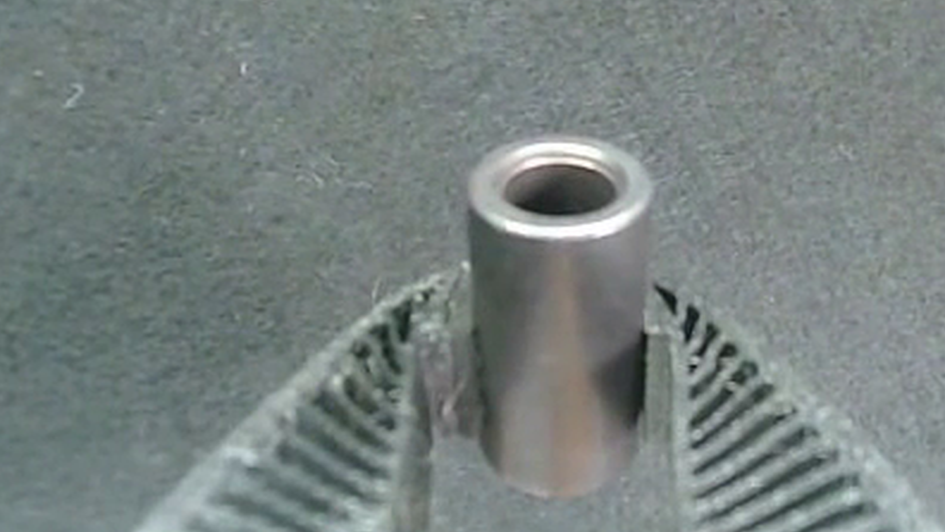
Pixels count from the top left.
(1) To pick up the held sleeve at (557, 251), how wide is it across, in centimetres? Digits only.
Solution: 1.8
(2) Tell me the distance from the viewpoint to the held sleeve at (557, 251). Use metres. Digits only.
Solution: 0.109
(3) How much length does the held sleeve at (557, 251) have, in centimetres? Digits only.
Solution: 4.1
